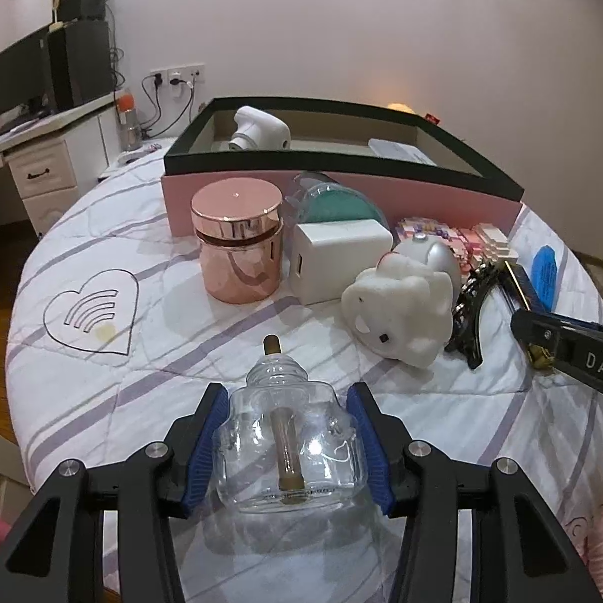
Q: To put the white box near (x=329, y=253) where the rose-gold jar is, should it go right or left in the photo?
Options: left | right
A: left
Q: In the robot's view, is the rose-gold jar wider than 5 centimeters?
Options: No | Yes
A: No
